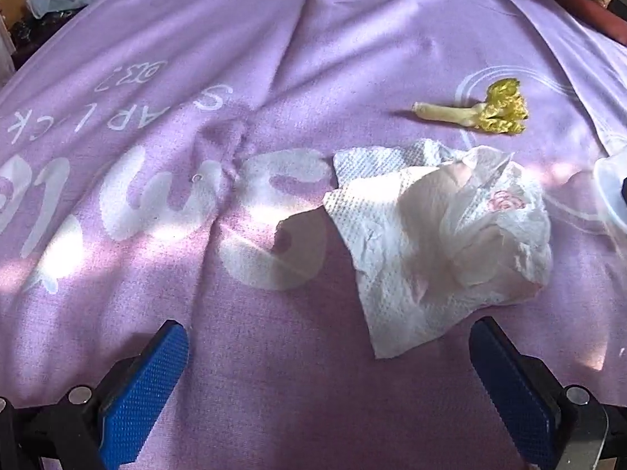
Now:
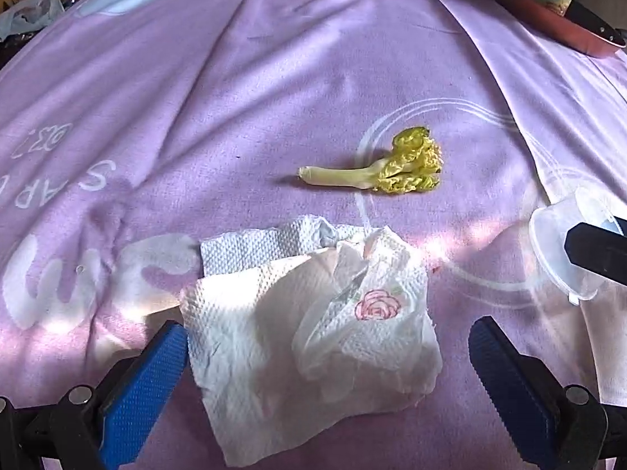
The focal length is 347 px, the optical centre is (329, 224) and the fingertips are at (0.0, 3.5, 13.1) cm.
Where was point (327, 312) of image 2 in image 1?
[474, 199]
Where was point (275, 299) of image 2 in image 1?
[417, 198]
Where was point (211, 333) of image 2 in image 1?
[364, 221]
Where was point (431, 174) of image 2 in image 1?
[519, 120]
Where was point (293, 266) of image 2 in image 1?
[427, 172]
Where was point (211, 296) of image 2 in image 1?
[359, 193]
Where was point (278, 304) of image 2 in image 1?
[420, 202]
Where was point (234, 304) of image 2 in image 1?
[381, 199]
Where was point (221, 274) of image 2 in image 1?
[360, 179]
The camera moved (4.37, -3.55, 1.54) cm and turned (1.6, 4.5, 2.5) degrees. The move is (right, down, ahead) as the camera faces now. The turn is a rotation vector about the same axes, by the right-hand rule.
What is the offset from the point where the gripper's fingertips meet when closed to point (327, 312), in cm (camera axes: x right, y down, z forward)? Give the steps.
Same point in image 1: (474, 199)
Lens distortion: too large to triangulate
Estimated depth ≈ 10.7 cm
Right of the camera = (x - centre x) × depth / focal length = (327 - 329) × 10.7 / 347 = -0.1 cm
Down from the camera = (y - centre y) × depth / focal length = (312 - 224) × 10.7 / 347 = 2.7 cm
Offset = (right, down, depth) - fingertips = (-0.1, 2.7, 10.7) - (0.0, 3.5, 13.1) = (-0.1, -0.8, -2.4) cm
Between the fingers? maybe
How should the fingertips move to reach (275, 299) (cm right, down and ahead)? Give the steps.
Same point in image 1: (417, 198)
Lens distortion: small
Corrected for the turn = (417, 198) rotated by (-1.6, -4.5, -2.5) degrees = (387, 205)
Shift in x = 387 - 275 = 112 px
Pixels from centre = 387 - 329 = 58 px
Depth = (focal length × move right - pixels from centre × move ahead) / shift = (347 × 4.37 - 58 × 1.54) / 112 = (1516.39 - 89.32) / 112 = 1427.07 / 112 = 12.7 cm
Right of the camera = (x - centre x) × depth / focal length = (275 - 329) × 12.7 / 347 = -2.0 cm
Down from the camera = (y - centre y) × depth / focal length = (299 - 224) × 12.7 / 347 = 2.7 cm
Offset = (right, down, depth) - fingertips = (-2.0, 2.7, 12.7) - (0.0, 3.5, 13.1) = (-2.0, -0.8, -0.4) cm
Between the fingers? maybe
